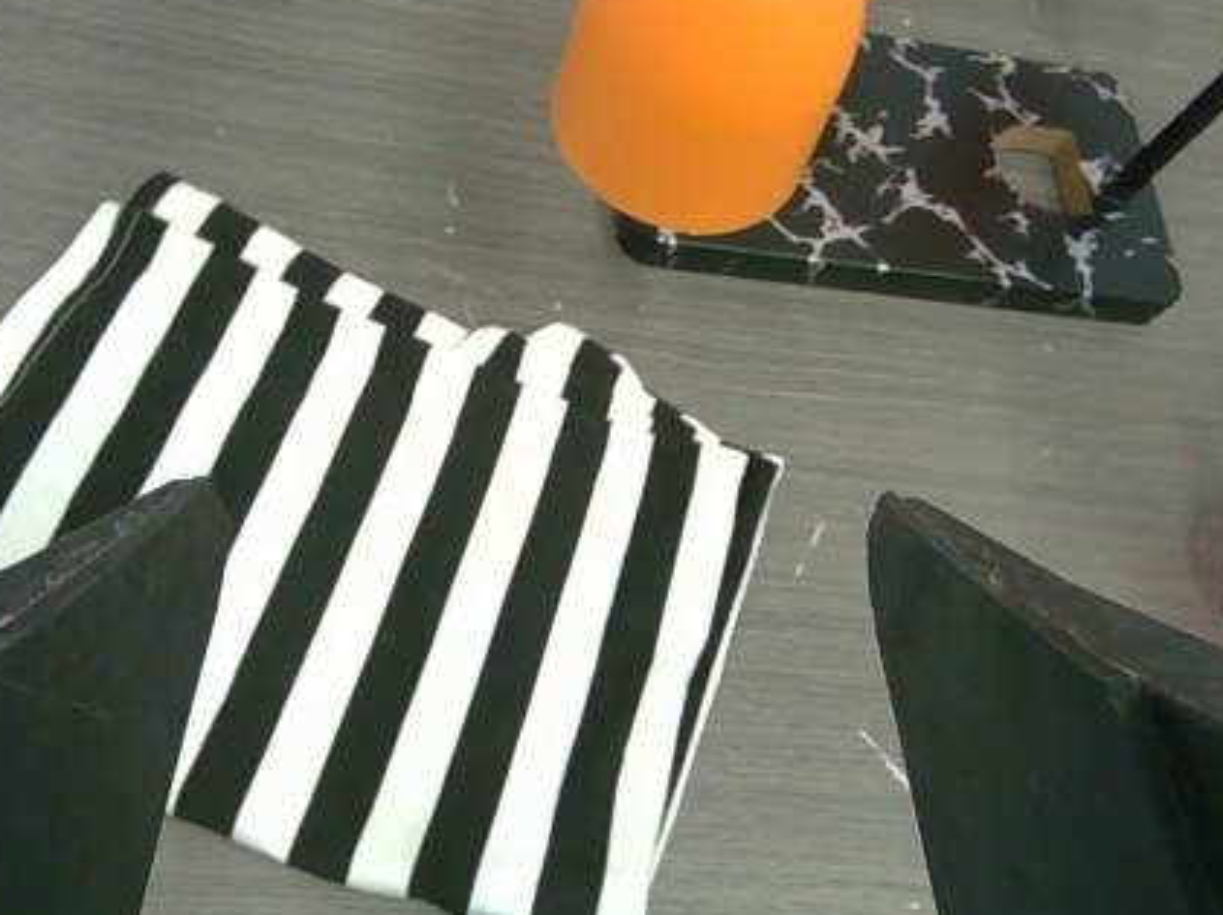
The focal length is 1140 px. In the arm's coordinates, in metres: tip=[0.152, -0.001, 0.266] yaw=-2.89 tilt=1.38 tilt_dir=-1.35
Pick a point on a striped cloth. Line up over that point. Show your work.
Striped cloth: pixel (492, 550)
Where the gripper would land: (413, 795)
Offset right in the picture ≈ 0.022 m
Offset up in the picture ≈ 0.084 m
Picture right, in the arm's axes = (cos(yaw), sin(yaw)) = (cos(-2.89), sin(-2.89)) = (-0.969, -0.249)
Picture up, in the arm's axes = (-sin(yaw), cos(yaw)) = (0.249, -0.969)
Move = offset right × picture right + offset up × picture up = 0.022 × (-0.969, -0.249) + 0.084 × (0.249, -0.969) = (0.000, -0.087) m
Goal = tip + move = (0.152, -0.001) + (0.000, -0.087) = (0.152, -0.088) m
Length of the move = √(0.000² + (-0.087)²) = 0.087 m
Already lined up (within 0.02 m)? 0.087 ≥ 0.02, so no
